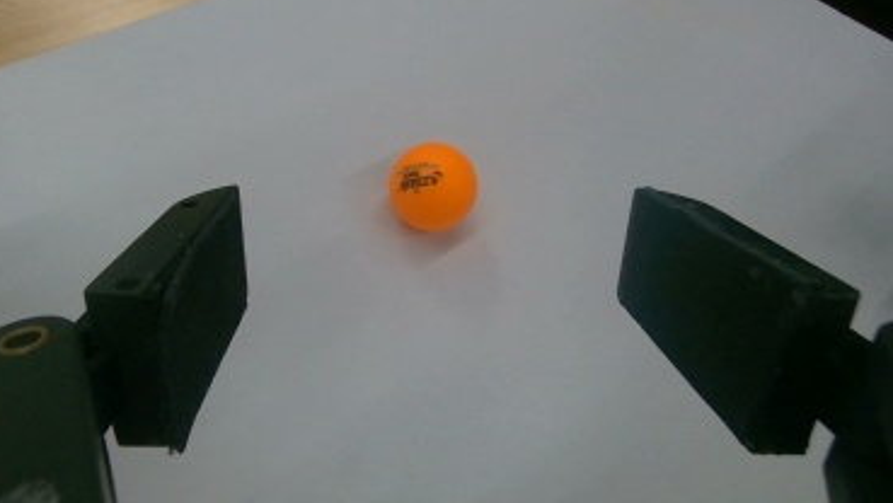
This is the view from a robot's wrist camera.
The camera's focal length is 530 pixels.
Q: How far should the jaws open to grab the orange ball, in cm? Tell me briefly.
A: The orange ball has a width of 3.7 centimeters.
